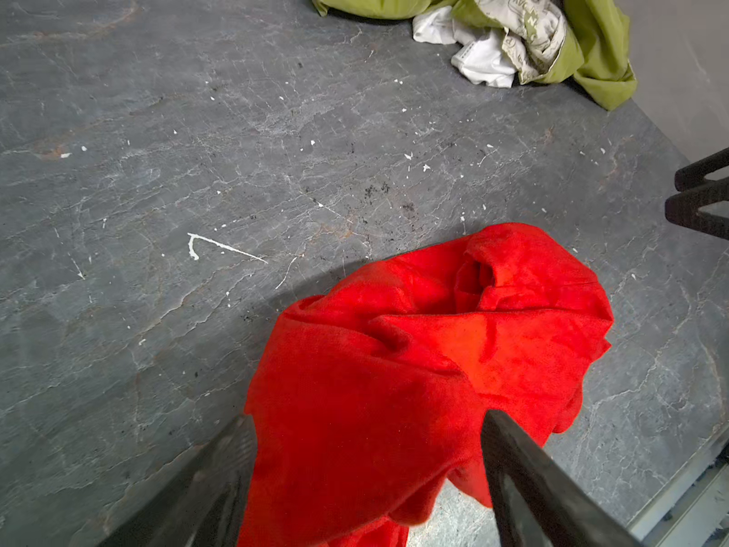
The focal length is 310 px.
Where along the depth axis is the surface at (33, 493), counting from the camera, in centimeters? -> 18.3
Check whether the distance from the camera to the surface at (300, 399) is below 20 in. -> yes
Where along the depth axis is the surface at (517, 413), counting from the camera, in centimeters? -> 20.4
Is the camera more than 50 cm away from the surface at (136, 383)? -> no
